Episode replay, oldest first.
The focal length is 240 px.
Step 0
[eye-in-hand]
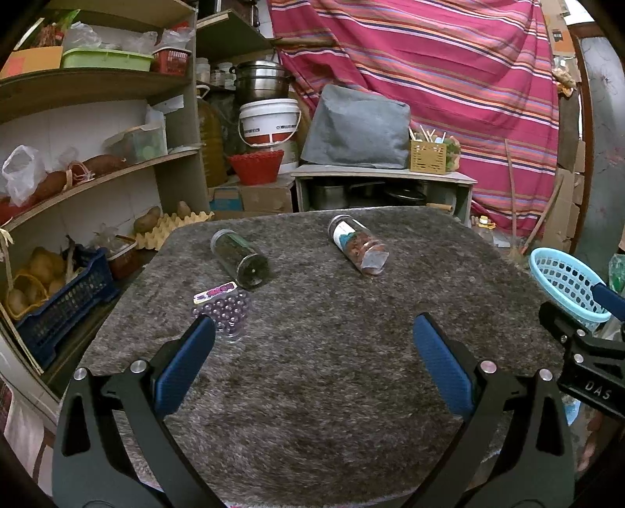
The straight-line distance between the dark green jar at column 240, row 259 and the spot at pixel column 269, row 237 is 172 mm.
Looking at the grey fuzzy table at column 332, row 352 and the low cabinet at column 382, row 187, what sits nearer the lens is the grey fuzzy table.
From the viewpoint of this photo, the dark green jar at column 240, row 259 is 329 mm away.
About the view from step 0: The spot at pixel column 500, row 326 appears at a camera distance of 222 mm.
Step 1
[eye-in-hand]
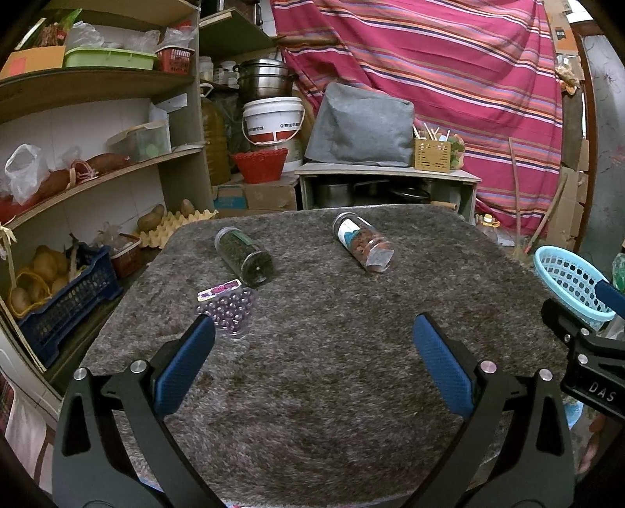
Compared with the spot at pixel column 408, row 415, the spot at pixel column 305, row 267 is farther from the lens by 230 mm.
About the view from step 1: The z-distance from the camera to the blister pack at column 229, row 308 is 288 mm.
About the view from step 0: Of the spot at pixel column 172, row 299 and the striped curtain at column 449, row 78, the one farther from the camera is the striped curtain at column 449, row 78.
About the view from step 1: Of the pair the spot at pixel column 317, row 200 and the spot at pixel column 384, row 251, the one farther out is the spot at pixel column 317, row 200.
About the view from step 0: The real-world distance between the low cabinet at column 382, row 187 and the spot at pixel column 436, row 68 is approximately 783 mm.
